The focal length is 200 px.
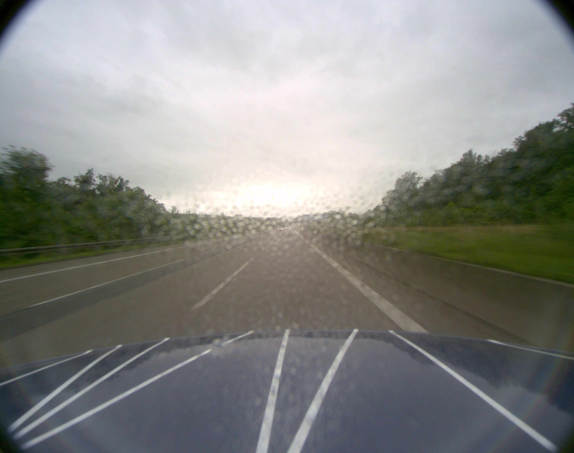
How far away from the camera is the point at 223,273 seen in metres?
7.52

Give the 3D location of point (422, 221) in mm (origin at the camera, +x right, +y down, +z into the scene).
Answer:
(31900, -1608, 47969)

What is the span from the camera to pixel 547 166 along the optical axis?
3074 centimetres

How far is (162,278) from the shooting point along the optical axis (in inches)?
274

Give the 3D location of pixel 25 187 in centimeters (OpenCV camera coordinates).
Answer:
(-1626, -252, 1245)

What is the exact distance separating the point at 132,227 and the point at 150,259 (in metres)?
12.6

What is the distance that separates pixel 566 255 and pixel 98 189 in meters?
83.1

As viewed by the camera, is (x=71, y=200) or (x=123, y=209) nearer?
(x=123, y=209)

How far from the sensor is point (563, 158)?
29.4 meters

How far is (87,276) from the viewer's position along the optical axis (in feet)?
25.0

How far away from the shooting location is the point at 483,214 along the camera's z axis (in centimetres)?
3584

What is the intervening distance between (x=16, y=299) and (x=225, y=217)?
57647 mm

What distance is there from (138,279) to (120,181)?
8237cm

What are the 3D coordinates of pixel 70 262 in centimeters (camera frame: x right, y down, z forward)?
(-1184, 186, 1097)

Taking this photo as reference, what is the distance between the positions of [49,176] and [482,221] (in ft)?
166

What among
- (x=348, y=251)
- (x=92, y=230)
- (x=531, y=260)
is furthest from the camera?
(x=92, y=230)

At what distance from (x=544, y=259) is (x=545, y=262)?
8 cm

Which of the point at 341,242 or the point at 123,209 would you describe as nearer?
the point at 341,242

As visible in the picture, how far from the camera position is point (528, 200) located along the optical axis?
3100 centimetres

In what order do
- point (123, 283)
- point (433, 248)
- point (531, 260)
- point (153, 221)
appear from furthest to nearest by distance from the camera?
point (153, 221), point (123, 283), point (433, 248), point (531, 260)

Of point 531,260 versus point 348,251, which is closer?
point 531,260

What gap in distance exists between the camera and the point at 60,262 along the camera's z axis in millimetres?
10929

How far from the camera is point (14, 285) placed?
661 centimetres
